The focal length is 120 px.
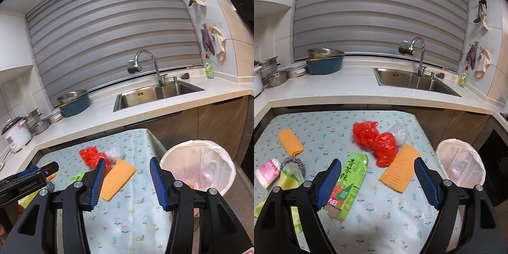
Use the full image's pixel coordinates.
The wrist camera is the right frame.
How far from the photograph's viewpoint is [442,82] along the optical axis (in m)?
0.884

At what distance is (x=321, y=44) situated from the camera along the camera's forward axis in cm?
74.2

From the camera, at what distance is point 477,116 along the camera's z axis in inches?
26.86

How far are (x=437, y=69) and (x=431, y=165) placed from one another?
1.032 metres

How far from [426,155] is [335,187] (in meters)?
0.272

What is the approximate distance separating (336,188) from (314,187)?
0.186 m

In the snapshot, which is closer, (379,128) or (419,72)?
(379,128)

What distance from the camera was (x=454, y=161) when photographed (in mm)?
480

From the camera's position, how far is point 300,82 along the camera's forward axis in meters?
0.564

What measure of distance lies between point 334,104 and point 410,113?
0.354m

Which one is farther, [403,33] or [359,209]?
[403,33]

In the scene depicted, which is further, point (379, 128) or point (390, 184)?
point (379, 128)

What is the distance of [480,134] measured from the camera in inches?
32.77

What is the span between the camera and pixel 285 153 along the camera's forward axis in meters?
0.286

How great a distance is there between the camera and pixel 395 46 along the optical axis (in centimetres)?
86.0

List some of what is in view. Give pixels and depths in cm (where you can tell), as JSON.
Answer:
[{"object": "pink cup", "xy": [268, 173]}, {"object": "orange cloth", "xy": [399, 169], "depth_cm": 28.6}, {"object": "floral table", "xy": [314, 137], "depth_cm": 35.6}, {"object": "clear plastic wad", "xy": [400, 132]}, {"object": "sink", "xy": [413, 82], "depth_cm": 94.5}, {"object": "blue basin", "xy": [324, 62], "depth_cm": 60.5}]

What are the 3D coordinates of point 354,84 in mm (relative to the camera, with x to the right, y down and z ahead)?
(-132, -210, 556)

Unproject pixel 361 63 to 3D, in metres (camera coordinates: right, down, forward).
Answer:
(-0.156, -0.519, 0.882)
